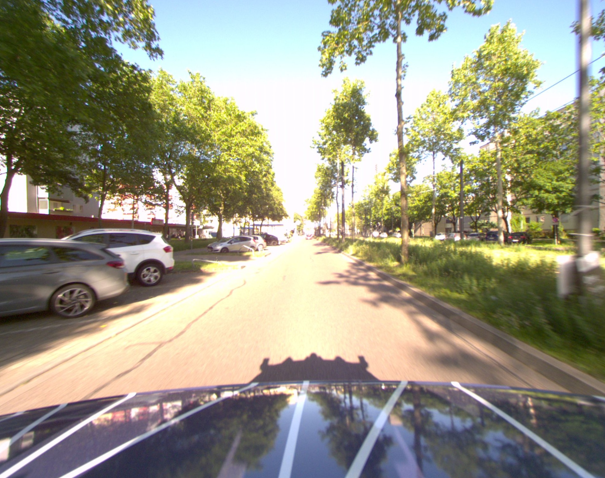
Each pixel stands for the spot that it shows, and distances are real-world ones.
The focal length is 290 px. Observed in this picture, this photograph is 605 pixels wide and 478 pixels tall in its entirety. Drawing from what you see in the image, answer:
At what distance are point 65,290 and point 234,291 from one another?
4.13 metres

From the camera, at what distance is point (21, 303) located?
4980 mm

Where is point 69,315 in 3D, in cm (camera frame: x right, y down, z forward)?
(-429, 140, 542)

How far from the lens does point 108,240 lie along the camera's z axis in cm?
818

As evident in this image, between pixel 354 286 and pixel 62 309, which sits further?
pixel 354 286

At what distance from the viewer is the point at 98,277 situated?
18.9 feet

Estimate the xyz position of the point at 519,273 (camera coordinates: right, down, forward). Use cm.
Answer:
(539, 85, 714)

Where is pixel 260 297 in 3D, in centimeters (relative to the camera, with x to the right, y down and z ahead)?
(-114, 155, 783)

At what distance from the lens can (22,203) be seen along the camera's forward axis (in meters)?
34.0

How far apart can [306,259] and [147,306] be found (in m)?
12.2

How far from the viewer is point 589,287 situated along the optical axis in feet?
10.7

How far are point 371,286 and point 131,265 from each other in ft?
22.9

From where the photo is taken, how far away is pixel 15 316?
498 centimetres

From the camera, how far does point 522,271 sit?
719 cm

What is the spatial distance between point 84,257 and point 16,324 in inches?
56.7

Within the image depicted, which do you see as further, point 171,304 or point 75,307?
point 171,304

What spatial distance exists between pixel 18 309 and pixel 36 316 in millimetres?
271

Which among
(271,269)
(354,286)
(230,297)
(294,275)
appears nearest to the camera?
(230,297)

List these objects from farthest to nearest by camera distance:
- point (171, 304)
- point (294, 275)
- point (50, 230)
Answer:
point (50, 230) → point (294, 275) → point (171, 304)

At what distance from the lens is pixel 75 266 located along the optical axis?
18.3 ft

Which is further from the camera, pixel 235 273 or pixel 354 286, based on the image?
pixel 235 273

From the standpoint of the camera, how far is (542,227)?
1796 inches

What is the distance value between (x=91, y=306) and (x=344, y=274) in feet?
25.9
